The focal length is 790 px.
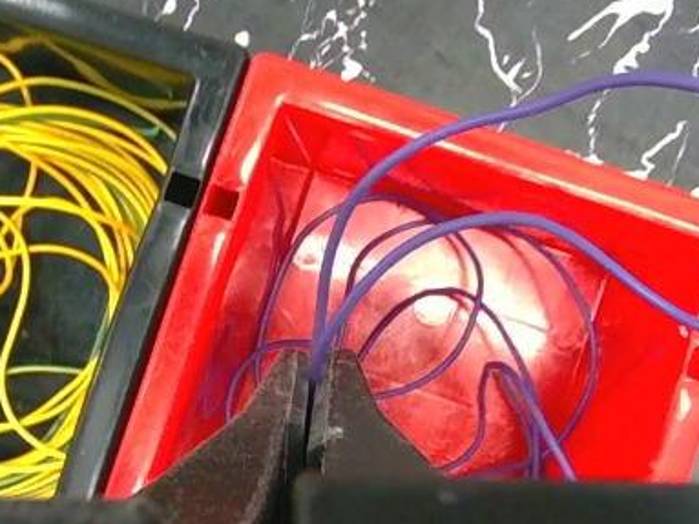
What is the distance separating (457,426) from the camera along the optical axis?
0.806 feet

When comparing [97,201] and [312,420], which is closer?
[312,420]

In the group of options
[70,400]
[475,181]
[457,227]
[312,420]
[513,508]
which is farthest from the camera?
[70,400]

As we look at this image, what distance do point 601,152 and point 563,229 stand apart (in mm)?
69

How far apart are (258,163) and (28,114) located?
0.293 ft

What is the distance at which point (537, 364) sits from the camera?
24.5 centimetres

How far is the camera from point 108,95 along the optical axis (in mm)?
242

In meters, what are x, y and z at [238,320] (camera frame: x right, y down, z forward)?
(-0.031, 0.016, 0.220)

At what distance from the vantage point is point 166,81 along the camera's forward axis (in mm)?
195

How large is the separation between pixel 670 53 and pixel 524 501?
251 mm

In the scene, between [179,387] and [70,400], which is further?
[70,400]

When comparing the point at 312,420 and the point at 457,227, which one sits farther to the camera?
the point at 457,227

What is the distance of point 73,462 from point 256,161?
0.078 m

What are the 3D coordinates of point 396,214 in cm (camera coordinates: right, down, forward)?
(1.5, -1.5, 24.8)

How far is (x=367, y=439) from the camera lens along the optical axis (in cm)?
9.5

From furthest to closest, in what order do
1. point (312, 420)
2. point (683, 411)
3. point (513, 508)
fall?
1. point (683, 411)
2. point (312, 420)
3. point (513, 508)

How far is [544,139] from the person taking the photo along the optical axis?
253mm

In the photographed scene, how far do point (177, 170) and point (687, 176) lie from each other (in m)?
0.163

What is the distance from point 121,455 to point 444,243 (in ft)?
0.391

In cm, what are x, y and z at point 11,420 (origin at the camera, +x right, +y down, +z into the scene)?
(-10.1, 4.7, 23.5)

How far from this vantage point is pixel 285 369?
0.128 m

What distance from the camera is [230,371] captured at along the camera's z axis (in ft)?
0.750

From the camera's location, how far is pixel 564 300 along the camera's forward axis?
0.246m
